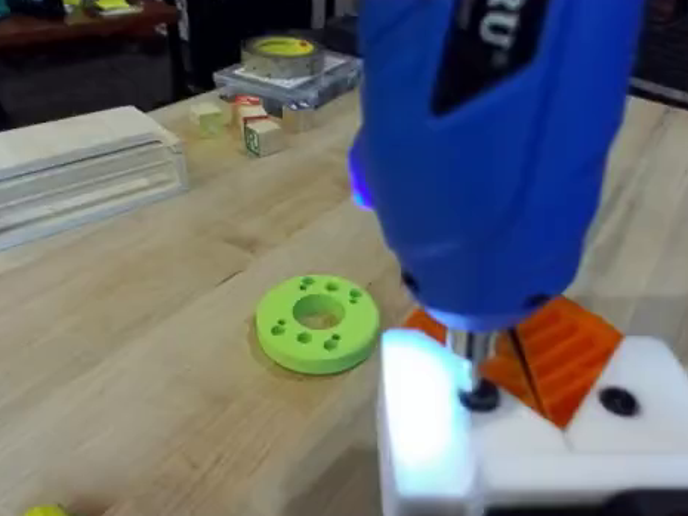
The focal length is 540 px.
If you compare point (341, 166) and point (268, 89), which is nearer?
point (341, 166)

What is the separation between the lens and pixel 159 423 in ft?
1.085

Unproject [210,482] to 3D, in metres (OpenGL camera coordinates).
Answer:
(-0.074, -0.125, -0.301)

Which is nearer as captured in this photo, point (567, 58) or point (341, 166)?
point (567, 58)

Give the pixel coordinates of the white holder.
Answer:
(560, 435)

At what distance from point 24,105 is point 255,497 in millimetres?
3046

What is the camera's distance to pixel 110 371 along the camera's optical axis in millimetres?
360

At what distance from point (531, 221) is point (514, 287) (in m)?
0.015

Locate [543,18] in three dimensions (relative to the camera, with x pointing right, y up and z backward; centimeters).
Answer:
(2.7, 3.3, -7.4)

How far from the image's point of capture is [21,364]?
1.186ft

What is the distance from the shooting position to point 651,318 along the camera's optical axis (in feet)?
1.411

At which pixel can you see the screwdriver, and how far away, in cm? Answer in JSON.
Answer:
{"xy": [499, 141], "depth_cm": 8.0}

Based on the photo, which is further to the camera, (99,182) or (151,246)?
(99,182)

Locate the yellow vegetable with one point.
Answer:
[48, 513]

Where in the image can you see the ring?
[317, 321]

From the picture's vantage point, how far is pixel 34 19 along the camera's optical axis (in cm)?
134.5

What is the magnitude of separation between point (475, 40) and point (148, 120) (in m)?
0.530

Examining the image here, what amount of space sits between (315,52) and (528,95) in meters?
0.711

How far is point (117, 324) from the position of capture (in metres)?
0.395

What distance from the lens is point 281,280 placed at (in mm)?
444

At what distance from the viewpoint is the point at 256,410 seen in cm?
34.2
